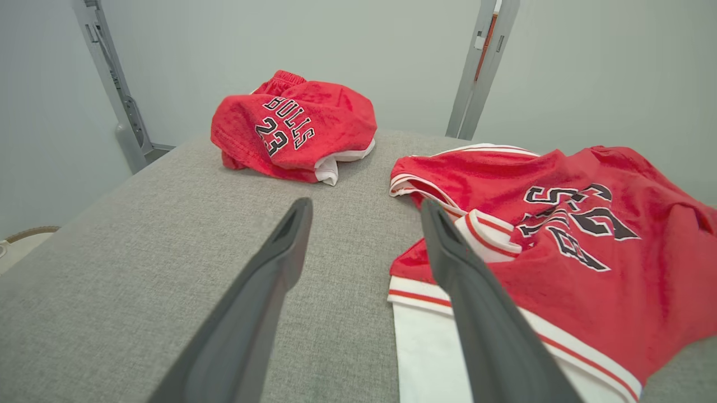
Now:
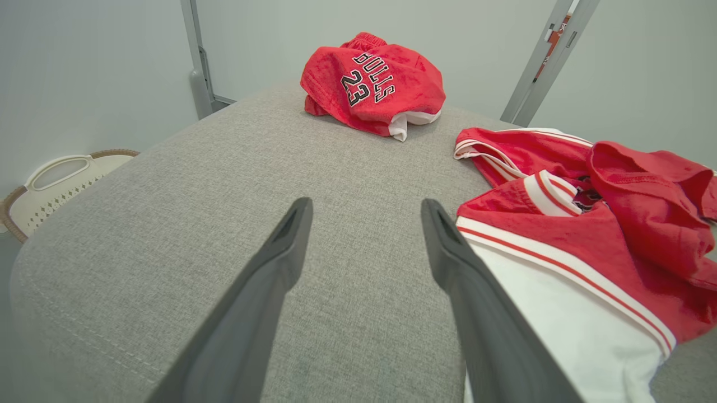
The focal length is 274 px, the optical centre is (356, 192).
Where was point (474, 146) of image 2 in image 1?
[408, 181]
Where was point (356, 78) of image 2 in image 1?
[270, 126]
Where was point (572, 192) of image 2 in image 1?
[508, 229]
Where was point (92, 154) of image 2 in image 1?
[8, 239]
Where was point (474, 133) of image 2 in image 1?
[408, 164]
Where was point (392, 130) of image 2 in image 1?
[319, 175]
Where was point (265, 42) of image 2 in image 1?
[197, 82]
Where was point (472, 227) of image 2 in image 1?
[404, 287]
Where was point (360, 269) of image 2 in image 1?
[280, 370]
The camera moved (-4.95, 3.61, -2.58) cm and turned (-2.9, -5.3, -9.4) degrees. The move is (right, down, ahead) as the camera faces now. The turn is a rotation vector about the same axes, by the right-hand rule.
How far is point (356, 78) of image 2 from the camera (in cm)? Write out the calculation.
Match in image 1: (270, 126)
Lens distortion: small
Corrected for the turn = (270, 126) rotated by (2.9, 5.3, 9.4) degrees = (309, 102)
Disparity in x = 309 - 356 = -47 px
Pixels from centre = 309 - 356 = -47 px
Depth = (focal length × move right - pixels from centre × move ahead) / disparity = (274 × (-4.95) - (-47) × (-2.58)) / (-47) = (-1356.3 - 121.26) / (-47) = -1477.56 / (-47) = 31.4 cm
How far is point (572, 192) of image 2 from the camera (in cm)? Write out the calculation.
Match in image 1: (508, 229)
Lens distortion: small
Corrected for the turn = (508, 229) rotated by (2.9, 5.3, 9.4) degrees = (534, 244)
Disparity in y = 244 - 192 = 52 px
Pixels from centre = 244 - 192 = 52 px
Depth = (focal length × move down - pixels from centre × move ahead) / disparity = (274 × 3.61 - 52 × (-2.58)) / 52 = (989.14 - (-134.16)) / 52 = 1123.3 / 52 = 21.6 cm
